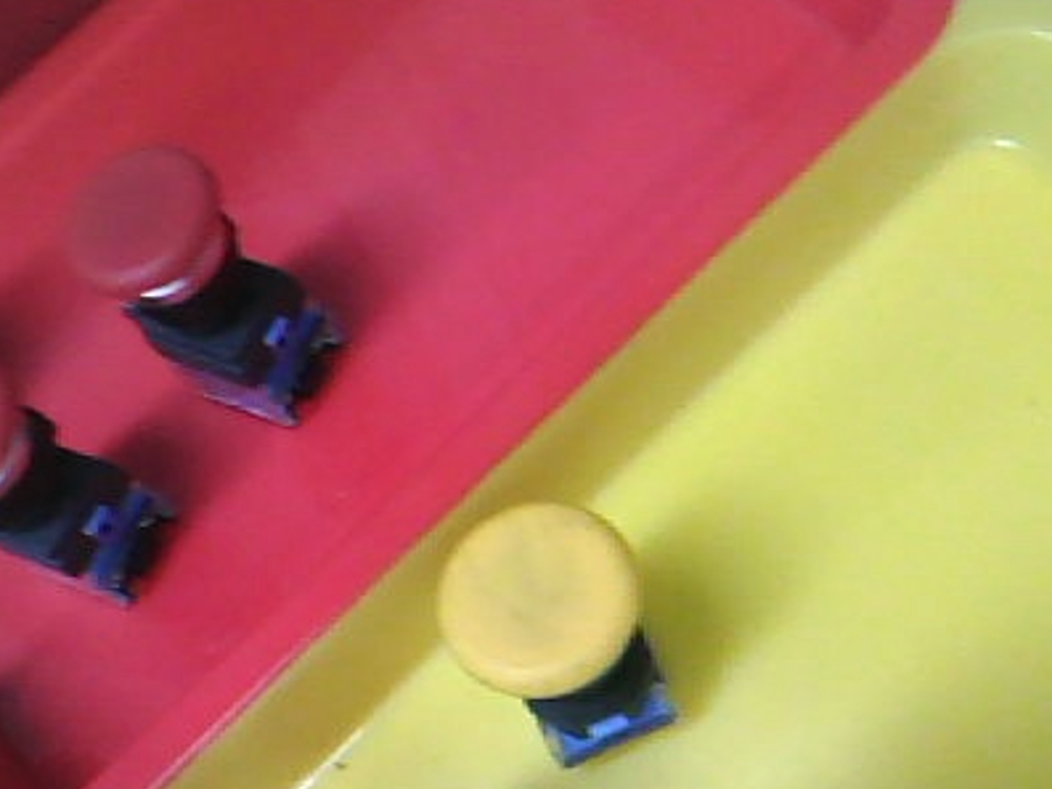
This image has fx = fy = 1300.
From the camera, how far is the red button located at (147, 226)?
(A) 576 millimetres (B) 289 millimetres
B
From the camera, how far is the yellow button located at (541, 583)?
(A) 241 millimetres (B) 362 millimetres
A
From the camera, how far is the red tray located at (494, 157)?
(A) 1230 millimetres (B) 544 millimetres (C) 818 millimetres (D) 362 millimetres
D
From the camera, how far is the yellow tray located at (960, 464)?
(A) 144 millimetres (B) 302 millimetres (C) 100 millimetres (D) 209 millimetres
B
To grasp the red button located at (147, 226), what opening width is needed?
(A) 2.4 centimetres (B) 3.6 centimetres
B
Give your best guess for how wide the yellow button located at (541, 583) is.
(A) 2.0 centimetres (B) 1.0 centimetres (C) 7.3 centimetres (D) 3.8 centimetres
D
